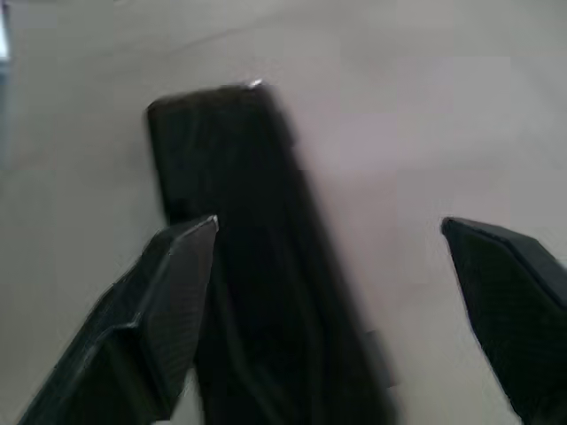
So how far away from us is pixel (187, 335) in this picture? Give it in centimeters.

7.4

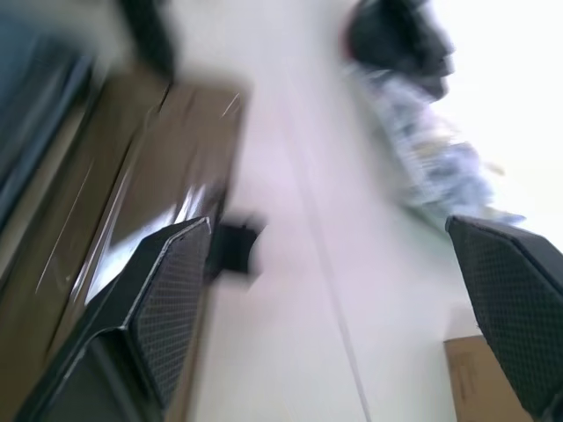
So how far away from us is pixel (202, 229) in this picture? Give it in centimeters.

9.5

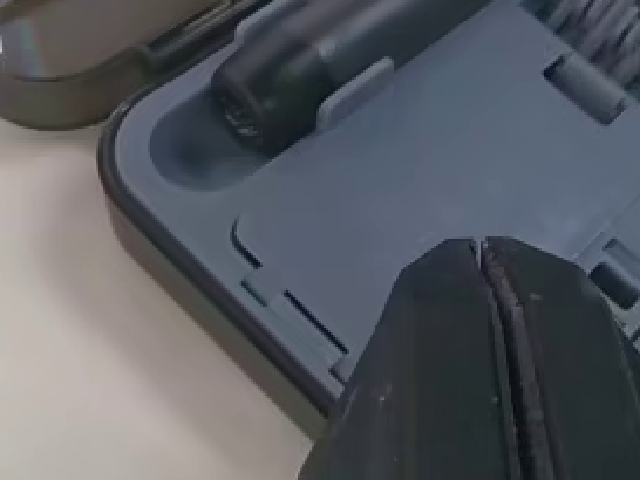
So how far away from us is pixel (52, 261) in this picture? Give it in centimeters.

14.8

